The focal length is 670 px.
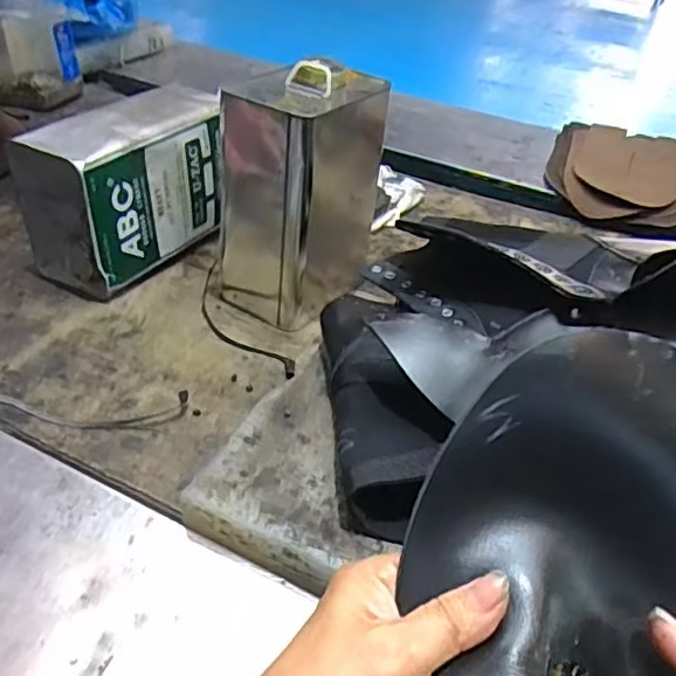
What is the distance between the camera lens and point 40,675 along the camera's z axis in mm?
400

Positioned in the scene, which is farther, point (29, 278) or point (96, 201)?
point (29, 278)

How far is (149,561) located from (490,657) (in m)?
0.294

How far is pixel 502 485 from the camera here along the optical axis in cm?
25.9

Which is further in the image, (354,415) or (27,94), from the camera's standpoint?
(27,94)

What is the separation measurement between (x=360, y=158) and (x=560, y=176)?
1.647ft

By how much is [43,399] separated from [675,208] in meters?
0.893

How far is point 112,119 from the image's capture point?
0.680m

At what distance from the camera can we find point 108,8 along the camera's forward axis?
47.69 inches

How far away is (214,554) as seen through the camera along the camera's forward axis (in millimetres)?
467

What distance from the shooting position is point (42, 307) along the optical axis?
27.36 inches

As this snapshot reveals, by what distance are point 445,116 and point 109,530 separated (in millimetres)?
983

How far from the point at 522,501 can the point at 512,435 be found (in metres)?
0.025

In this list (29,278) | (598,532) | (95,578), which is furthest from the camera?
(29,278)

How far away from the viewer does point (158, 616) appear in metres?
0.432

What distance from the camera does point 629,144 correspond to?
108.7 cm

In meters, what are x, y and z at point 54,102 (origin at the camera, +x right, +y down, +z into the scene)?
(-0.470, -0.390, 1.105)

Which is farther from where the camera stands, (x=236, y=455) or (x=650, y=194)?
(x=650, y=194)

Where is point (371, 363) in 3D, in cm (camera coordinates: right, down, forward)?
(2.7, 2.0, 53.3)

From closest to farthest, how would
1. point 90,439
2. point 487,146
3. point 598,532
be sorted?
point 598,532
point 90,439
point 487,146

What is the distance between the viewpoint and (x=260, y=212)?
0.697m

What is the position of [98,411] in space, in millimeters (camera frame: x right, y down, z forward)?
(-210, 64, 585)

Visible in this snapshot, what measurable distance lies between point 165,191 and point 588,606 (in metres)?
0.604
